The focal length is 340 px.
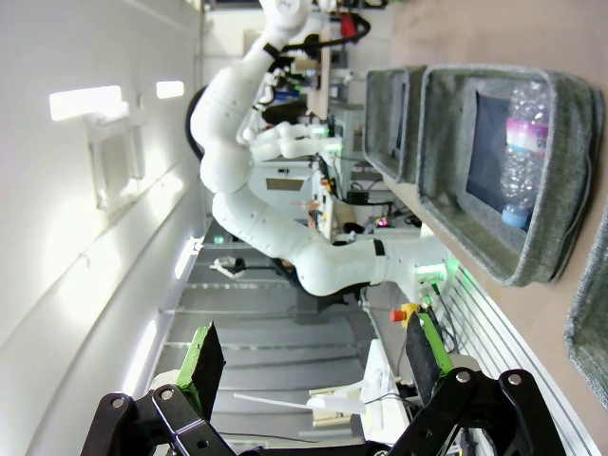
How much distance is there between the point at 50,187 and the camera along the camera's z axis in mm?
1762

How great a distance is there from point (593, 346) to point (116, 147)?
10.371ft

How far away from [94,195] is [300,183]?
1.729 meters

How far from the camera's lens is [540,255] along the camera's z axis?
0.938 feet

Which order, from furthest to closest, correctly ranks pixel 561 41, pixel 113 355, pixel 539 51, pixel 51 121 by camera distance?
pixel 113 355
pixel 51 121
pixel 539 51
pixel 561 41

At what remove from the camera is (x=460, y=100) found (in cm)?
47.6

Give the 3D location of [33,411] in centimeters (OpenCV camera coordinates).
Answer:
(-149.9, 97.0, 134.0)

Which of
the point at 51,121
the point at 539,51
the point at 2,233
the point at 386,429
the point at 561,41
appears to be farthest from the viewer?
the point at 51,121

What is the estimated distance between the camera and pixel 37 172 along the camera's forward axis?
5.323 feet

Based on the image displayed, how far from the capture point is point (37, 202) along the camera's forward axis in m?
1.632

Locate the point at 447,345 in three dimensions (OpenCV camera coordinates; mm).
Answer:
(380, 277, 819)

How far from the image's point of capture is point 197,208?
17.007 ft

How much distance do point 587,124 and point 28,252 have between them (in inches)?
88.18

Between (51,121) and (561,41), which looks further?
(51,121)

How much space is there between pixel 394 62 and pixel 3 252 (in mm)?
1943

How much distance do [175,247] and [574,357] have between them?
4.298 metres

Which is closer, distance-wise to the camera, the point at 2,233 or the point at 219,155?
the point at 219,155

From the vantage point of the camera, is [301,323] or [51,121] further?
[301,323]

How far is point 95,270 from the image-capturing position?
2277 millimetres

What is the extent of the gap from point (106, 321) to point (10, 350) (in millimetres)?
1100

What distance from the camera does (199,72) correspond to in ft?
16.662

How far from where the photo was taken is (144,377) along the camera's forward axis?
276.9 cm

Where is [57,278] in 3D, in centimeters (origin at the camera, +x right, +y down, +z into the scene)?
(-153.6, 25.4, 180.2)
